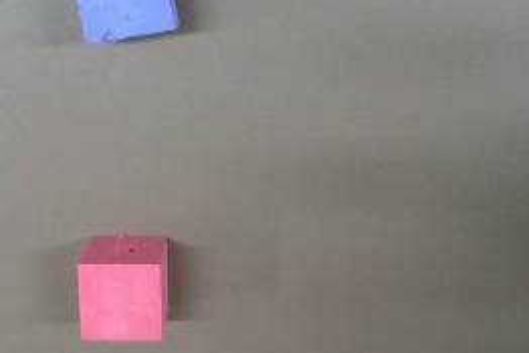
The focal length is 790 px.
Question: Does the pinkish-red cube @ (x=124, y=287) measure narrower than 4 cm? True or false?
Answer: False

Question: Which lateral direction should the pinkish-red cube @ (x=124, y=287) be displaced in so that it is horizontally centred in the frame, the camera remaining stationary?
Answer: right

